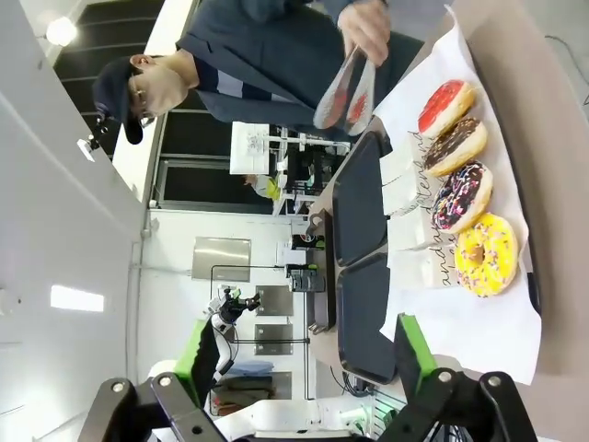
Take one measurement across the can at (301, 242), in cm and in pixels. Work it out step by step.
Actual size ~ 11.6 cm
Edges: (289, 242), (324, 242)
Apparent size = 324 - 289 = 35 px
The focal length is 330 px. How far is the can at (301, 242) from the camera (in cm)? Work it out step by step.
Distance from the camera = focal length * actual size / apparent size = 330 * 11.6 / 35 = 109.4 cm
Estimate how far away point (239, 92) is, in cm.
77.8
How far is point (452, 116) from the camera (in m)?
0.354
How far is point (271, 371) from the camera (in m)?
3.545
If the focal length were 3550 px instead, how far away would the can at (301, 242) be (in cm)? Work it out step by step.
Distance from the camera = focal length * actual size / apparent size = 3550 * 11.6 / 35 = 1176.6 cm
